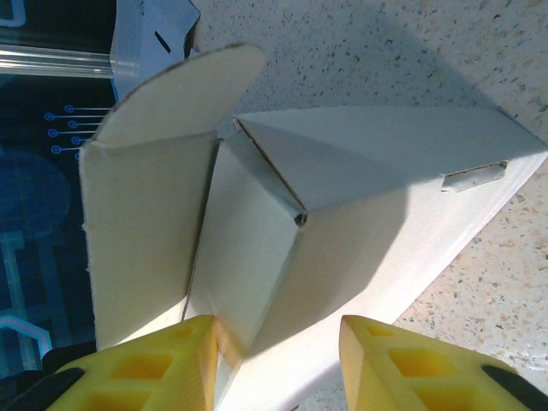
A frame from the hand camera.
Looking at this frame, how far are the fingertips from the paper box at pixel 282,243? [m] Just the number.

0.038

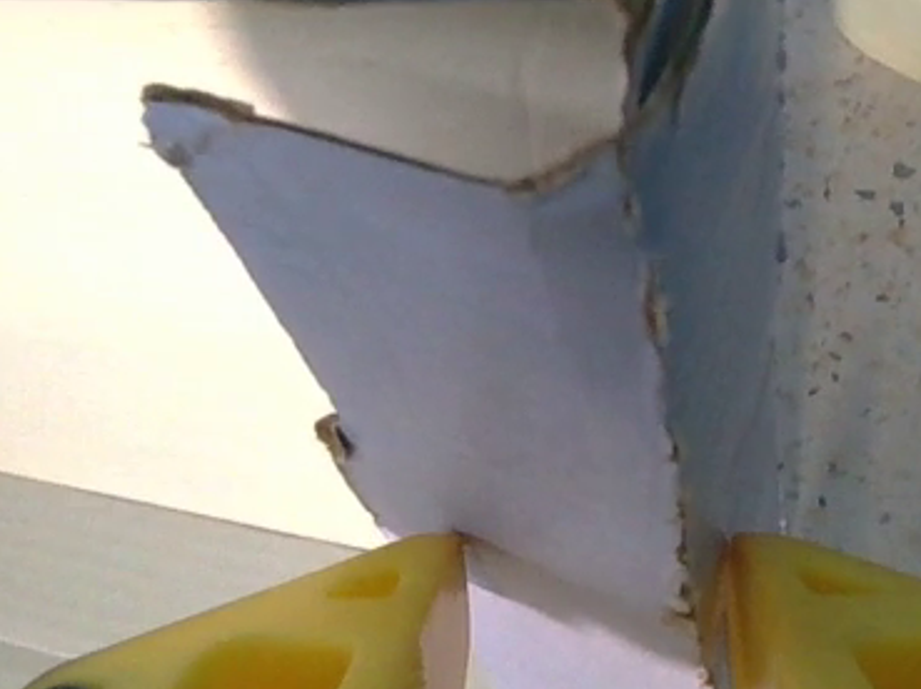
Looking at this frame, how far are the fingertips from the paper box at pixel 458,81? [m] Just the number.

0.056

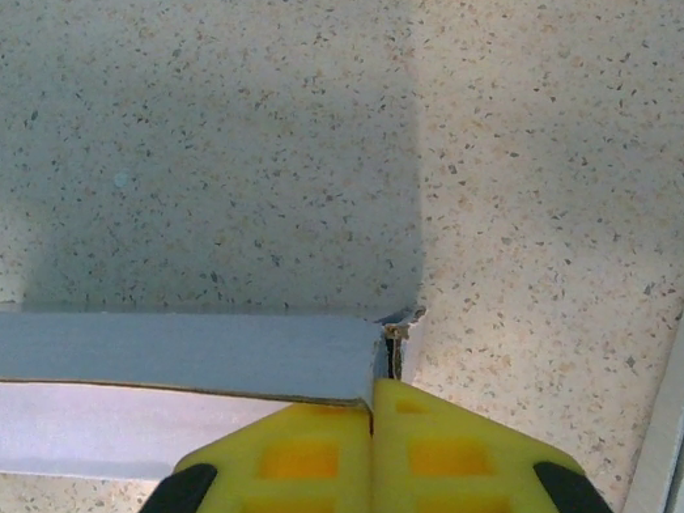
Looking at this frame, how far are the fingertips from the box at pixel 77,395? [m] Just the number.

0.059

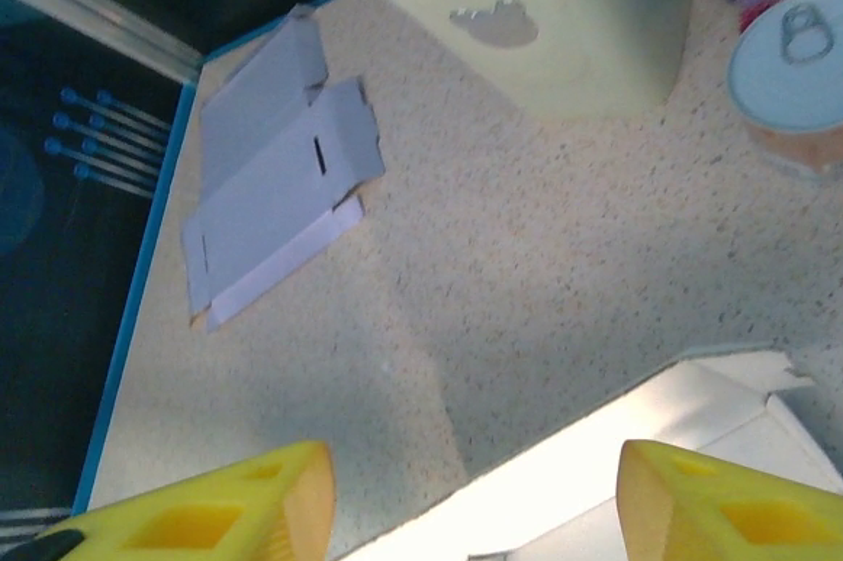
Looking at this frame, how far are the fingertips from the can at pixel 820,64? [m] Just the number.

0.269

